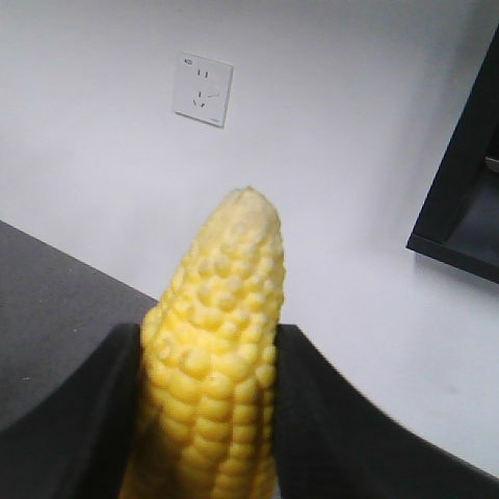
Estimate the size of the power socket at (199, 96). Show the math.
Physical size ~ 8.6 cm
Endpoints: (196, 118), (206, 59)
Size in pixels = sqrt((206 - 196)**2 + (118 - 59)**2) = 60 px
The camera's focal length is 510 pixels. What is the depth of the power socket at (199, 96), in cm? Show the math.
Depth = focal length * physical size / size in pixels = 510 * 8.6 / 60 = 73.1 cm
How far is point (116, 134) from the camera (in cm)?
86.2
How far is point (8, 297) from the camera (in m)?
0.906
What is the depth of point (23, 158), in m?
1.006
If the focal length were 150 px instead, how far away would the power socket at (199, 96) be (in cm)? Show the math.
Depth = focal length * physical size / size in pixels = 150 * 8.6 / 60 = 21.5 cm
